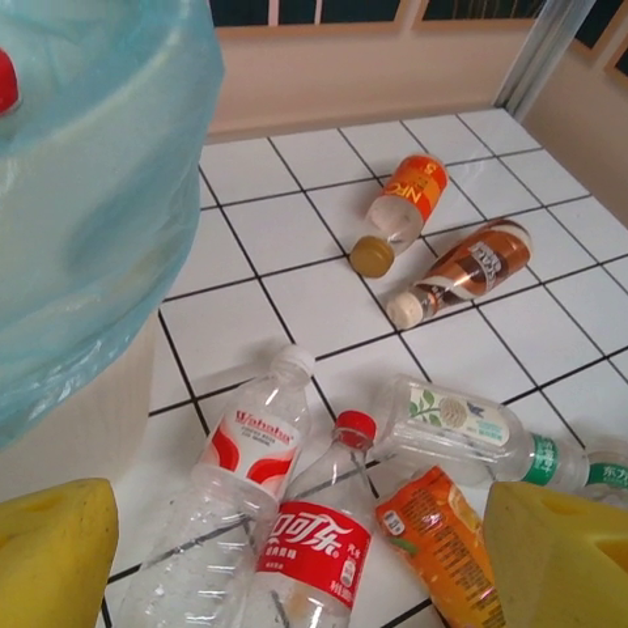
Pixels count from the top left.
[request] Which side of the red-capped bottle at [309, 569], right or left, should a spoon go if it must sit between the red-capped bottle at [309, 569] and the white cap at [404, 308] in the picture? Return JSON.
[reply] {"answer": "right"}
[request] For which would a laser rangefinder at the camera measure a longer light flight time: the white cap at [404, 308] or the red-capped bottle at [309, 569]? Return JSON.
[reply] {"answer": "the white cap"}
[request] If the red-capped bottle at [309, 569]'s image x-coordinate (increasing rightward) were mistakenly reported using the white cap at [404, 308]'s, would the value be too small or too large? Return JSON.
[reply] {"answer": "too large"}
